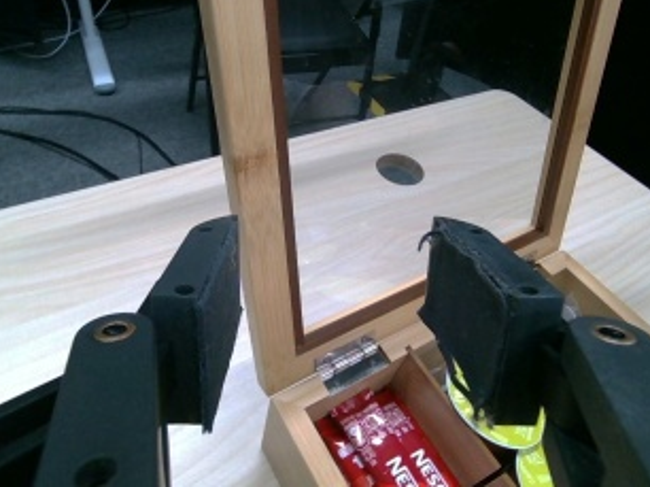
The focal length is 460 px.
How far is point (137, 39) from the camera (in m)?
1.85
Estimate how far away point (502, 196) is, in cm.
27.9
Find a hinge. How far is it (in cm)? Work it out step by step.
Position in the image: (355, 360)
Edge pixels: (342, 347), (359, 379)
Apparent span = √((359 − 342)² + (379 − 347)²) = 36 px
Actual span ≈ 1.8 cm
Depth = focal length × actual span / apparent span = 460 × 1.8 / 36 = 23.0 cm
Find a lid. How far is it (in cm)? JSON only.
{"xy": [338, 190], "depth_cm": 20.9}
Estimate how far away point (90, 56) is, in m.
1.66
